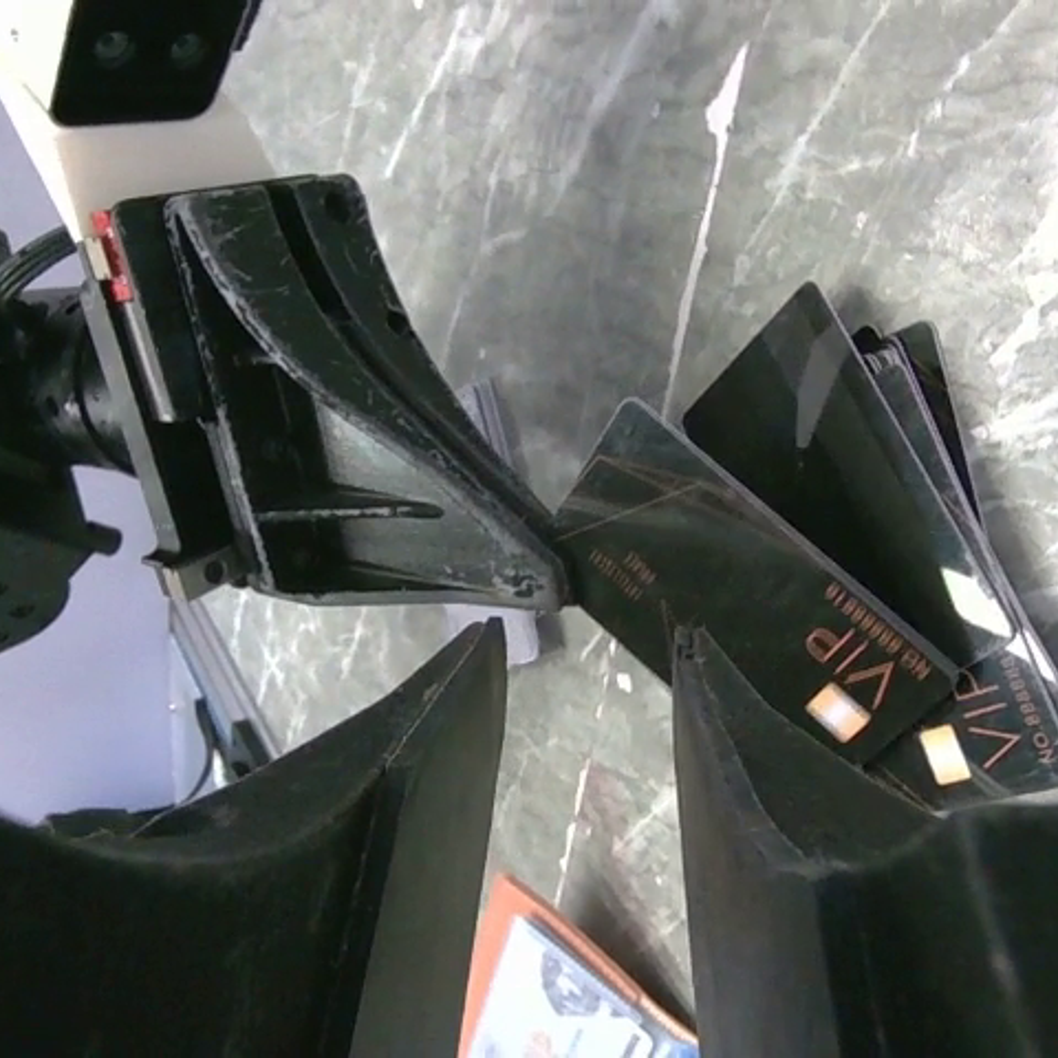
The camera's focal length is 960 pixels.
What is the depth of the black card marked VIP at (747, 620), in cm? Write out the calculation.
Physical size ~ 8.7 cm
Edge pixels: (581, 481), (894, 742)
Size in pixels = sqrt((894 - 581)**2 + (742 - 481)**2) = 408 px
Distance from the camera = focal length * physical size / size in pixels = 960 * 8.7 / 408 = 20.5 cm
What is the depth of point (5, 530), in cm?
27.8
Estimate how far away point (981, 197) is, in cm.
18.1
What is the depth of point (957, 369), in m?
0.189
